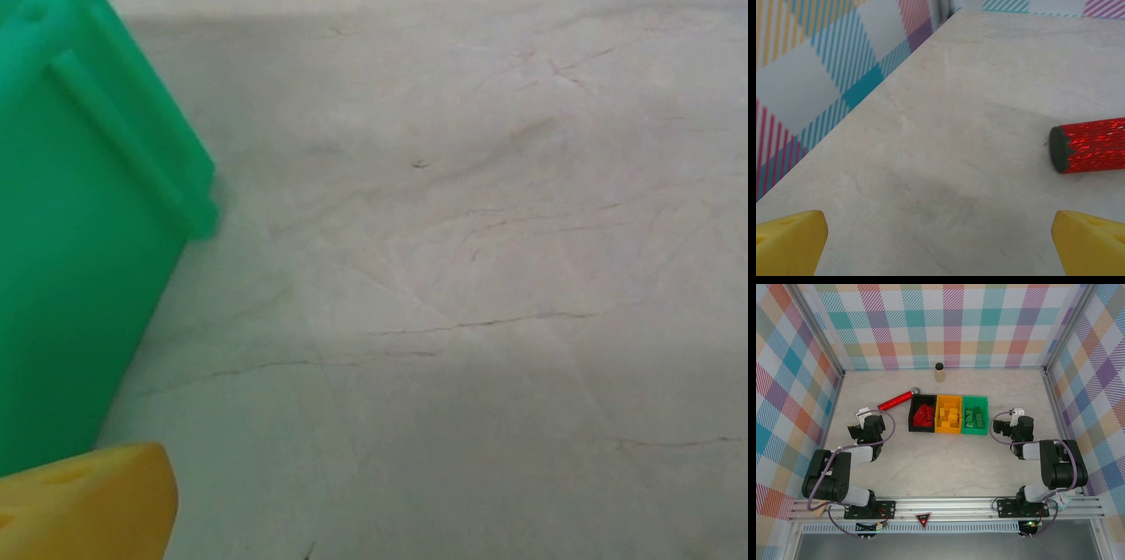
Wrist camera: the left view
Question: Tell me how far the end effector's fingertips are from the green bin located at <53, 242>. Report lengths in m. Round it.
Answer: Estimated at 0.10 metres.

